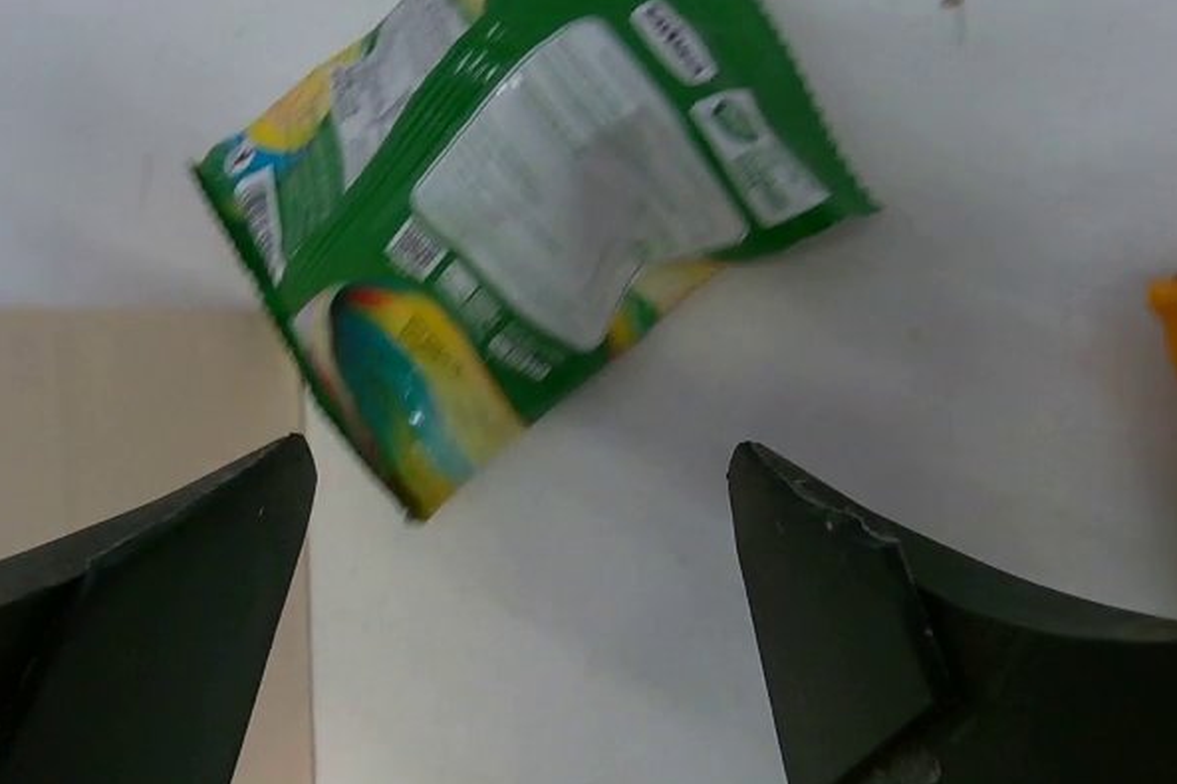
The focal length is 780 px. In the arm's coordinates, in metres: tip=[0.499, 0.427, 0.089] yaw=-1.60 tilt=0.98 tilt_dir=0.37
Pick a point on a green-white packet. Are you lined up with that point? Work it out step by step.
Green-white packet: at (576, 124)
Spot straight below the gripper: (642, 436)
Error right in the picture ≈ 0.006 m (measured in the arm's xy plane; from this camera angle, the point appears left of the landing spot)
Error up in the picture ≈ 0.066 m
Picture right, in the arm's axes = (cos(yaw), sin(yaw)) = (cos(-1.60), sin(-1.60)) = (-0.029, -1.000)
Picture up, in the arm's axes = (-sin(yaw), cos(yaw)) = (1.000, -0.029)
Move = error right × picture right + error up × picture up = 0.006 × (-0.029, -1.000) + 0.066 × (1.000, -0.029) = (0.066, -0.008) m
Target = tip + move = (0.499, 0.427) + (0.066, -0.008) = (0.565, 0.419) m
Distance to move = √(0.066² + (-0.008)²) = 0.066 m
Lined up (within 0.02 m)? 0.066 ≥ 0.02, so no
